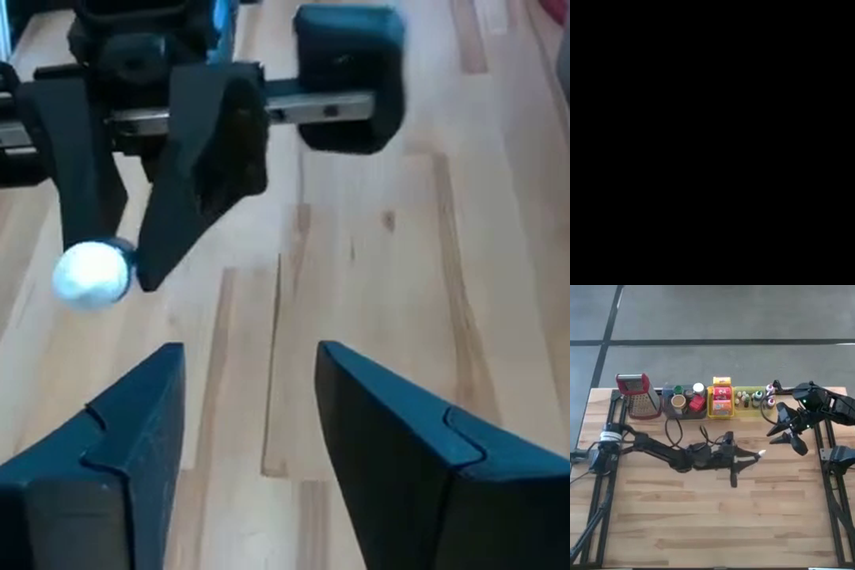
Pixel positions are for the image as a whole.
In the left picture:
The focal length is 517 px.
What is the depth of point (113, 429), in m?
0.068
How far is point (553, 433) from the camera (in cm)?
29.8
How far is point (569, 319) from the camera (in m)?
0.330
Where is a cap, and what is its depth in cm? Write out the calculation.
Position in the image: (90, 274)
Edge pixels: (52, 277), (131, 272)
Apparent size = √((131 − 52)² + (277 − 272)²) = 79 px
Physical size ≈ 1.9 cm
Distance from the camera = focal length × physical size / apparent size = 517 × 1.9 / 79 = 12.4 cm
